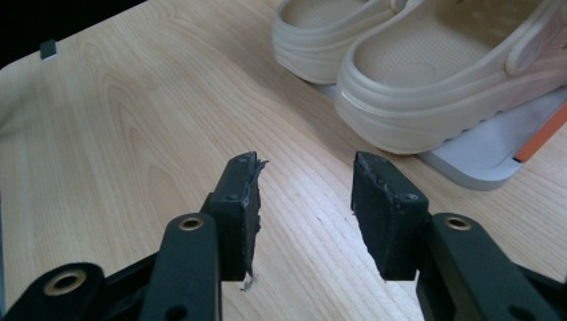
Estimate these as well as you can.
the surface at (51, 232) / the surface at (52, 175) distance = 6.2 cm
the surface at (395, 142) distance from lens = 18.9 cm
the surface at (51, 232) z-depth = 22.9 cm
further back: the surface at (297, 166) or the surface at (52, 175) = the surface at (52, 175)
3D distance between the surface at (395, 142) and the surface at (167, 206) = 17.3 cm
